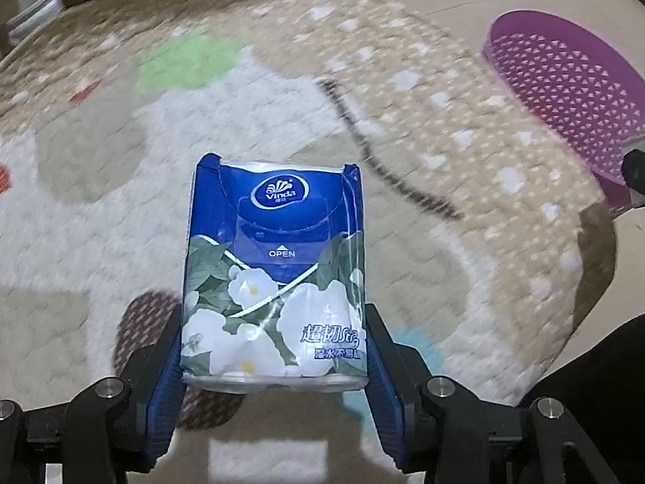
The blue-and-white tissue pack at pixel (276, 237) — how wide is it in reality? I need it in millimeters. ~49 mm
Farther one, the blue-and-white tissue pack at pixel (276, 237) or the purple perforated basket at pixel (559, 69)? The purple perforated basket
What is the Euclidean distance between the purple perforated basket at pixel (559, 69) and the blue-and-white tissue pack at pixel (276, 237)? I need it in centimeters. ~41.2 cm
